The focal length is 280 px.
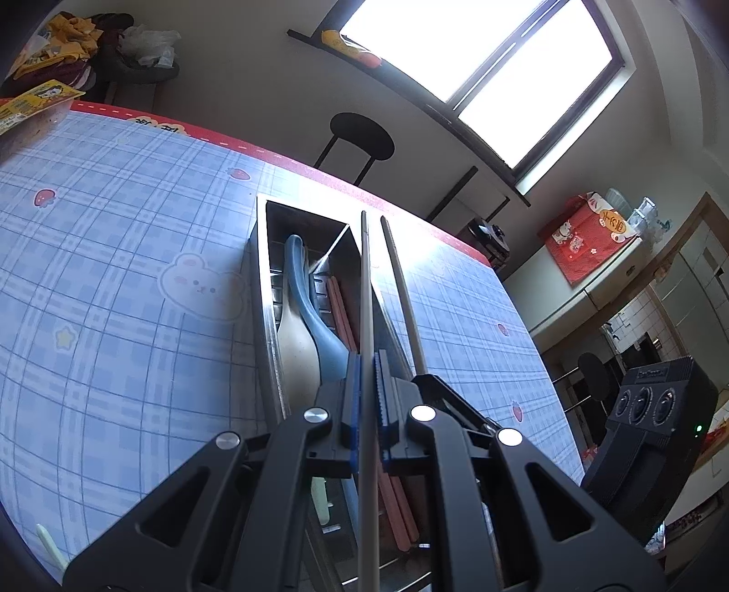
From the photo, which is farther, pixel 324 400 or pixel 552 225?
pixel 552 225

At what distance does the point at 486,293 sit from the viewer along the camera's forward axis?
47.7 cm

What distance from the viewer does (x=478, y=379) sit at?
0.294m

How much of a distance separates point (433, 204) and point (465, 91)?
0.626m

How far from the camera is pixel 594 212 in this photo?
1.270m

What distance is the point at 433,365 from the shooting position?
0.264 metres

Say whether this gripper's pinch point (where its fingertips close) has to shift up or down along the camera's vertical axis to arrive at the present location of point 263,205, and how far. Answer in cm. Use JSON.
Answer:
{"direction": "up", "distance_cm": 10.2}

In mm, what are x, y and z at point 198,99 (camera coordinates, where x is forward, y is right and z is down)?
(717, -612, -715)

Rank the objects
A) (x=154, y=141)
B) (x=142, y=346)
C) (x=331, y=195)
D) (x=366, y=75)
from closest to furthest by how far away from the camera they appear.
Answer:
(x=142, y=346)
(x=154, y=141)
(x=331, y=195)
(x=366, y=75)

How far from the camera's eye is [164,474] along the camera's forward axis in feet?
0.294

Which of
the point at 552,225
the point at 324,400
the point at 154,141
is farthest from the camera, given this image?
the point at 552,225

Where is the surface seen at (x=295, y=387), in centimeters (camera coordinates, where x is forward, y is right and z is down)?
(15.0, -3.9, 5.4)

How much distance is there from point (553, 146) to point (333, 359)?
6.120 feet

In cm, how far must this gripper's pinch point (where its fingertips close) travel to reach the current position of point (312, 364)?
4.4

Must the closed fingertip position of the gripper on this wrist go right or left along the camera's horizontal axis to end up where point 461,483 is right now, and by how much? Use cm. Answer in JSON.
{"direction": "right", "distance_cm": 2.2}

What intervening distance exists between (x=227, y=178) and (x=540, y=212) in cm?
185.9

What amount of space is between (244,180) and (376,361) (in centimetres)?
26.6

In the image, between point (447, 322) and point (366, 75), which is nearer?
point (447, 322)

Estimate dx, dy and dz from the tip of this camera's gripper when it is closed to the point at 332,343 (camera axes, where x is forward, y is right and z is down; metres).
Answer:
(0.046, -0.020, -0.002)

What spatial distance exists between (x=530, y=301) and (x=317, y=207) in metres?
1.686

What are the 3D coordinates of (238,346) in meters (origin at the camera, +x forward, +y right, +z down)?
(0.164, -0.080, 0.035)

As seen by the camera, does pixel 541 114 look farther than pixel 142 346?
Yes

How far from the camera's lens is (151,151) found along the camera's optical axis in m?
0.213

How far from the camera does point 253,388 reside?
15.3cm

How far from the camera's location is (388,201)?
1.320 meters

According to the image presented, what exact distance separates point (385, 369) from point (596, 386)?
1340mm

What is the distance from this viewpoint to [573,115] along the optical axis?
3.611 feet
